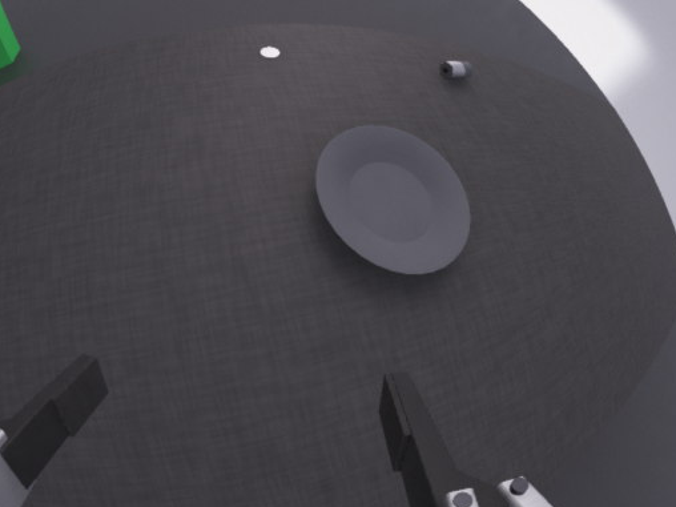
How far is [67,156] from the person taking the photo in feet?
0.70

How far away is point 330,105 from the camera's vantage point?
0.31 meters

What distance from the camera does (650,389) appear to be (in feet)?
4.18

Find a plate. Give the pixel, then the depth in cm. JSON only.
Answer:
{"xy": [393, 198], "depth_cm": 28.2}

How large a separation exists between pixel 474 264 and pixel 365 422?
6.92 inches

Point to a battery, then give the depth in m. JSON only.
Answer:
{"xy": [455, 69], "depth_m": 0.375}

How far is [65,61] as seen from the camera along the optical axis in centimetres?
24.8

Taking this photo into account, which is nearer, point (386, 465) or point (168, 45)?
point (386, 465)

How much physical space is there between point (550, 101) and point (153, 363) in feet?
2.46

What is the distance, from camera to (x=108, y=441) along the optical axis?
0.15m

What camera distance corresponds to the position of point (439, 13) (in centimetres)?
191.0

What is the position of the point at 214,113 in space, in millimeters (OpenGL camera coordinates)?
(-115, 135, -270)

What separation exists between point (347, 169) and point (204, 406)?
0.22 metres

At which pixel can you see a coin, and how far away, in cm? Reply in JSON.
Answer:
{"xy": [269, 52], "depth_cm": 31.8}

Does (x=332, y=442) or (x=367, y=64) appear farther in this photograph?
(x=367, y=64)

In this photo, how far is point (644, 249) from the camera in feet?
1.49

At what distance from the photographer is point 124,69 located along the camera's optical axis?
26.3 centimetres

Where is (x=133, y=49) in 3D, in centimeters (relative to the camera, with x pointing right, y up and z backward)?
(-24.1, 25.4, -27.7)

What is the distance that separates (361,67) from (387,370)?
1.120ft

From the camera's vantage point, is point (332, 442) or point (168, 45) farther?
point (168, 45)
